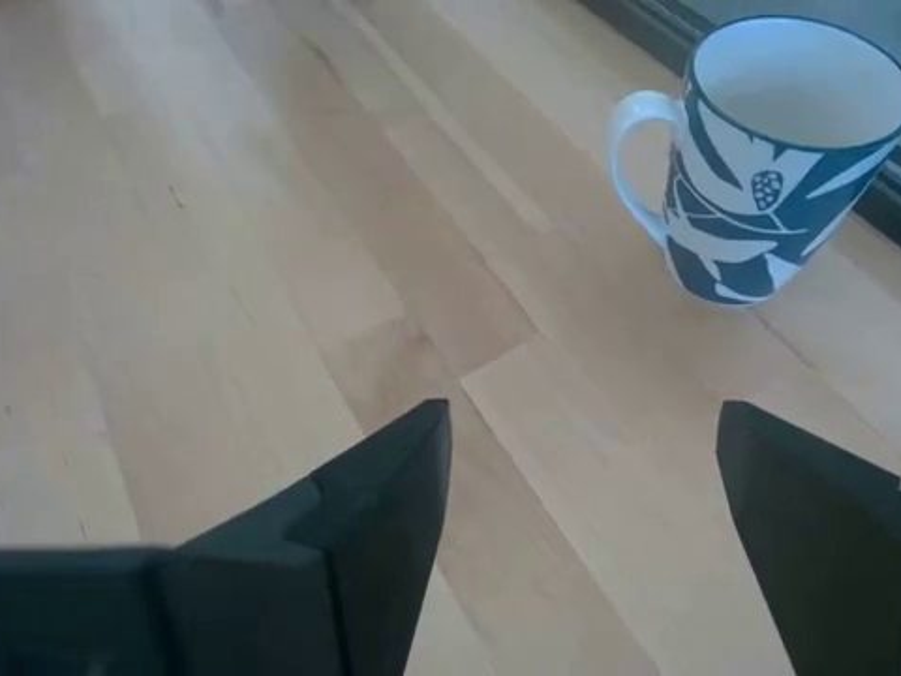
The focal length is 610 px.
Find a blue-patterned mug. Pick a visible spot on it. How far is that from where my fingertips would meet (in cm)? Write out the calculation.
Where the fingertips would meet: at (586, 442), depth ≈ 10.9 cm
Blue-patterned mug: at (793, 113), depth ≈ 27.4 cm
Ahead = object depth - fingertip depth = 27.4 - 10.9 = 16.5 cm
Right of the fingertips ≈ 11.0 cm
Down from the fingertips ≈ -12.0 cm
Total distance = √(ahead² + right² + down²) = √(16.5² + 11.0² + (-12.0)²) = 23.2 cm
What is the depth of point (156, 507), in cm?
24.5
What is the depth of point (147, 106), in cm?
39.0
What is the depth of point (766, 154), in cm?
22.0
